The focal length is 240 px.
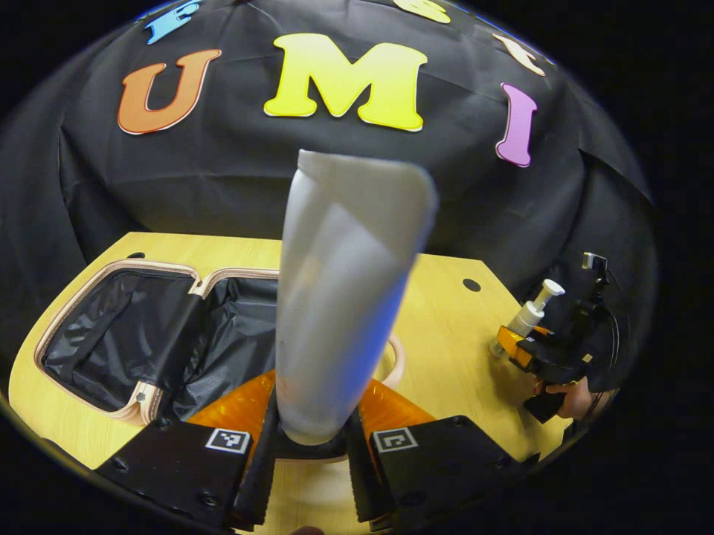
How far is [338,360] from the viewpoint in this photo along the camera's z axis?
0.228 feet

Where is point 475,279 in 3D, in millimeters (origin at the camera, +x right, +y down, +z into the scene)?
(329, 34, 592)

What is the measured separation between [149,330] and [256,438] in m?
0.27

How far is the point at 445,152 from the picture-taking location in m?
0.46

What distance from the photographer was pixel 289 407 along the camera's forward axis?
8.3cm

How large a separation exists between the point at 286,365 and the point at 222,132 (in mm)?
526

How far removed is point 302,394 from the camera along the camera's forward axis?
0.253 feet

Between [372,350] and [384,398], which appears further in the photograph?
[384,398]

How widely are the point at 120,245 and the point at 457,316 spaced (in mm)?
832

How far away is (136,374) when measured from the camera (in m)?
0.15

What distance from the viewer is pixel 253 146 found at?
39.6cm

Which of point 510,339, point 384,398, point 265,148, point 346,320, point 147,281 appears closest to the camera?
point 346,320

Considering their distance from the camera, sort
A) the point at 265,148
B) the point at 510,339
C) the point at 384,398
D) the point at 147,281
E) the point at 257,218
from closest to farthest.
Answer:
the point at 384,398 → the point at 147,281 → the point at 510,339 → the point at 265,148 → the point at 257,218

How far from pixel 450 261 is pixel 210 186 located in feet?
2.16

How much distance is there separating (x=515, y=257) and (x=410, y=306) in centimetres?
51.4

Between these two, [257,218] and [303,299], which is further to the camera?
[257,218]

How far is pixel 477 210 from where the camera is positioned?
1.833 ft

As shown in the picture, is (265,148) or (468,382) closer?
(468,382)

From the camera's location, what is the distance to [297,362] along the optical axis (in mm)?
74

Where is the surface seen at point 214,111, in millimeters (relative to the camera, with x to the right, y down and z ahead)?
(-278, -385, 322)

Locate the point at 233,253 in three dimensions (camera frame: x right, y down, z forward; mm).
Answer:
(-271, -36, 471)

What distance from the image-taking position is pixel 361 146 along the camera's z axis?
1.422ft

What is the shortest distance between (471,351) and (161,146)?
2.680ft
